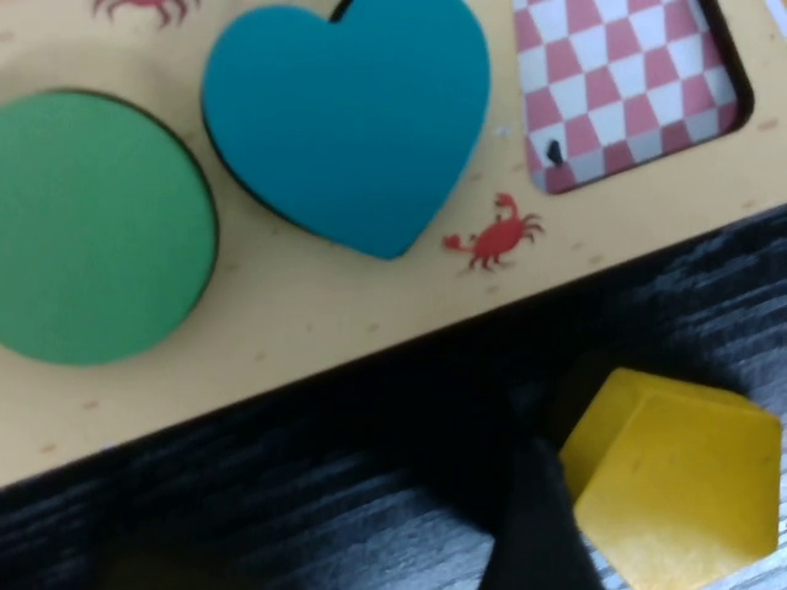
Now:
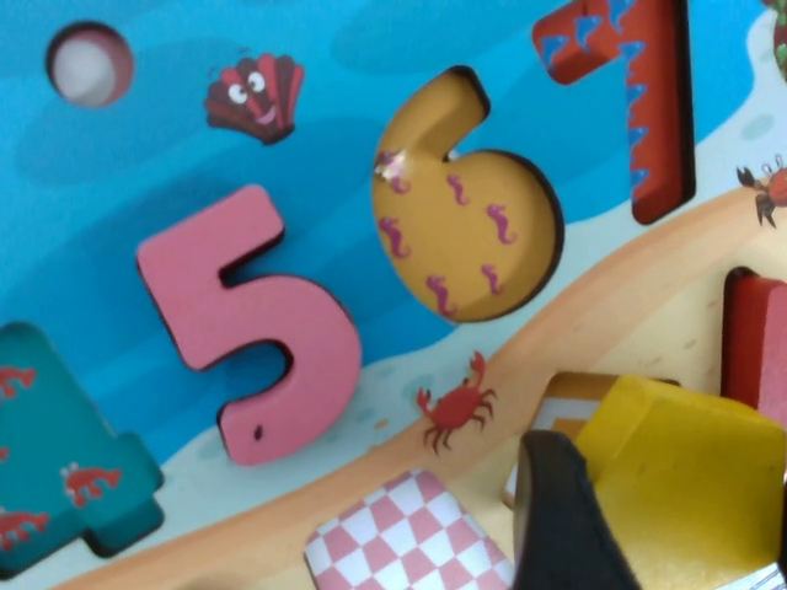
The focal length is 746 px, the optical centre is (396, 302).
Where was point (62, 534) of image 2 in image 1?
out of view
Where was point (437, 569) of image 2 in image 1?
[642, 52]
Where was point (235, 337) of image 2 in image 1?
out of view
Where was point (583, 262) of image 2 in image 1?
out of view
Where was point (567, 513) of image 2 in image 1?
on the gripper
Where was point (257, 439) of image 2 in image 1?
out of view
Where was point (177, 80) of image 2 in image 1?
out of view
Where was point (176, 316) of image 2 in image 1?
out of view
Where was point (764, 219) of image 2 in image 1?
out of view
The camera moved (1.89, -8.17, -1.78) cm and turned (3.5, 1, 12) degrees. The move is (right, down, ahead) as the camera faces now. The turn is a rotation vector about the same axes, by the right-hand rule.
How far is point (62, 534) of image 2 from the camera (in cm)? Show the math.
In image 1: out of view, so can't triangulate
Estimated depth ~ 11.6 cm
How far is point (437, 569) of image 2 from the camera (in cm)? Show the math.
In image 1: (642, 52)
Lens distortion: small
Corrected for the turn = (642, 52) rotated by (-3.5, -1, -12) degrees = (572, 60)
Shift in y = 60 - 569 = -509 px
Pixels from centre = 60 - 302 = -242 px
Depth = (focal length * move down - pixels from centre * move ahead) / shift = (746 * (-8.17) - (-242) * (-1.78)) / (-509) = (-6094.82 - 430.76) / (-509) = -6525.58 / (-509) = 12.8 cm
